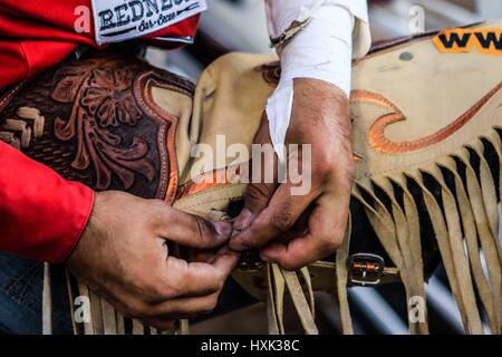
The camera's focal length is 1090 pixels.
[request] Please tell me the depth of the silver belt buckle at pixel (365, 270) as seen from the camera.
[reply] Roughly 95.7 cm.
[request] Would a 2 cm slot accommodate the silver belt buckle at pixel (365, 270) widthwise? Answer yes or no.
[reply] No.
